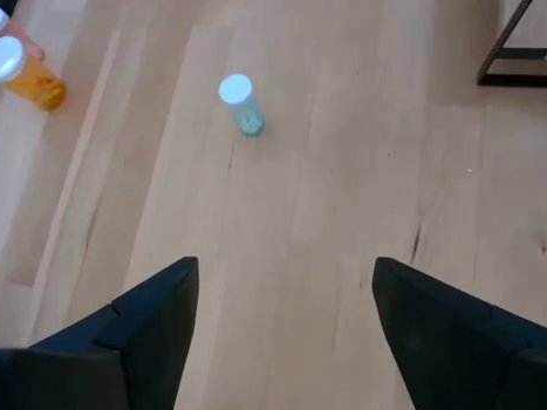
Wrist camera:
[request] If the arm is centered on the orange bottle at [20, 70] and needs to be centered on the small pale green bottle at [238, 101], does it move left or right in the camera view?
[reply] right
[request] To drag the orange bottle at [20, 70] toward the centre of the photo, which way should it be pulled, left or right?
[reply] right
